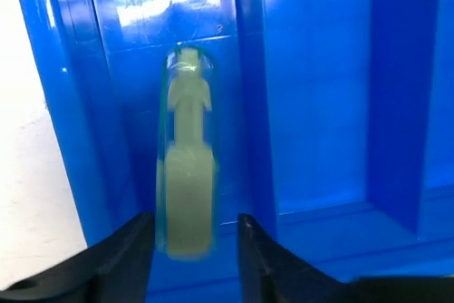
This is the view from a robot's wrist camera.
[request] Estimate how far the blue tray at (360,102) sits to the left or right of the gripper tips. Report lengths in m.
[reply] Right: 0.104m.
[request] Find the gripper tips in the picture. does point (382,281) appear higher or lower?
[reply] Lower.
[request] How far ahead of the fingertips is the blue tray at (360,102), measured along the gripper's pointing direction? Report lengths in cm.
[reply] 10.4cm.
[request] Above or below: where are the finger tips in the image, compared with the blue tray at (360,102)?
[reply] Below.
